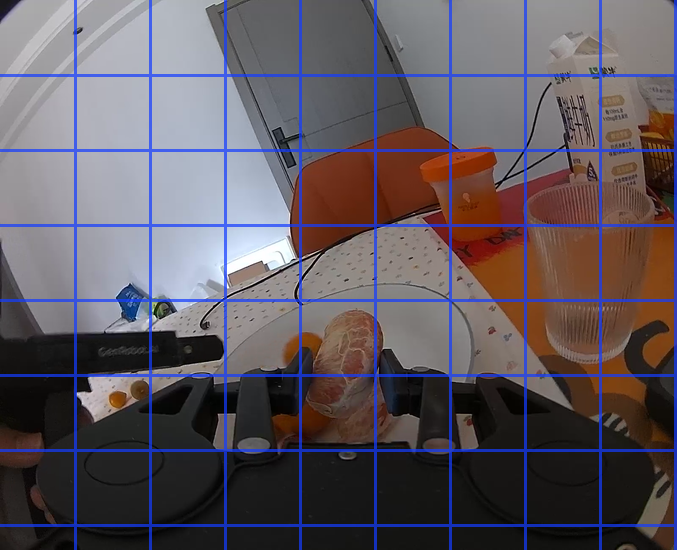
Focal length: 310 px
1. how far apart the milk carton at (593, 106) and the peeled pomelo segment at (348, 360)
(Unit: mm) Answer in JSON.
{"answer_mm": 324}
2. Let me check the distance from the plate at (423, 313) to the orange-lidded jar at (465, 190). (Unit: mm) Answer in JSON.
{"answer_mm": 199}
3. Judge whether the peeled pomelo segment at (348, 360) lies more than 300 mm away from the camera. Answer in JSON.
{"answer": false}
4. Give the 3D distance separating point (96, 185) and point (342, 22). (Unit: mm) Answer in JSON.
{"answer_mm": 1865}
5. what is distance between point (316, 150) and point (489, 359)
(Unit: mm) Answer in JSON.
{"answer_mm": 1651}
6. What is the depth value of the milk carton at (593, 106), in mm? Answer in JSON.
{"answer_mm": 203}
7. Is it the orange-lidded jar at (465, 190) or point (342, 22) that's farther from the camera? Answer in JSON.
{"answer": "point (342, 22)"}
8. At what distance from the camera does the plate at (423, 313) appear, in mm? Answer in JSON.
{"answer_mm": 238}
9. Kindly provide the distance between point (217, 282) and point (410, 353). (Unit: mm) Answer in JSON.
{"answer_mm": 1868}
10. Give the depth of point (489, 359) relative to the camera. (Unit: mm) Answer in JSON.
{"answer_mm": 199}
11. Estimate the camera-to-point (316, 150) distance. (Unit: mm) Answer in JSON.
{"answer_mm": 1635}
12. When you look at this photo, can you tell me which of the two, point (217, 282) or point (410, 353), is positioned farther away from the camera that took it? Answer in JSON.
{"answer": "point (217, 282)"}
